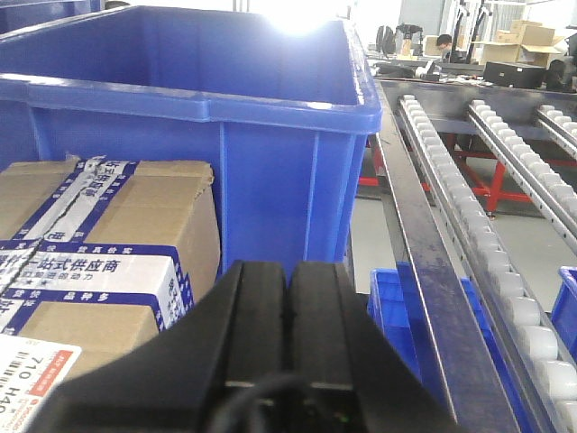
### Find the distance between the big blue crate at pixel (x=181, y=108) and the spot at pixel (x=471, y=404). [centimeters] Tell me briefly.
25.8 cm

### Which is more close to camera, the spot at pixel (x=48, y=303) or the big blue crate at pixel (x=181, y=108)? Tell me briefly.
The spot at pixel (x=48, y=303) is in front.

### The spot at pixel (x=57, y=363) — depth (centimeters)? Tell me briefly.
It's roughly 20.9 cm from the lens.

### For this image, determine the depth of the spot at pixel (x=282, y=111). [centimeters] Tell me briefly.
That's 29.9 cm.

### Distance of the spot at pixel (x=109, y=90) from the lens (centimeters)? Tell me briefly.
I'd estimate 30.5 cm.

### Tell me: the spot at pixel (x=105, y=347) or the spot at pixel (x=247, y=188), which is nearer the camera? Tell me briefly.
Looks like the spot at pixel (x=105, y=347).

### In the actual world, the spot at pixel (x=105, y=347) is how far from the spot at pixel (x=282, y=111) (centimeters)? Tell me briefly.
17.7 cm or so.

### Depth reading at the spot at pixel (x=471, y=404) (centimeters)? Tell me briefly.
Roughly 26.8 cm.

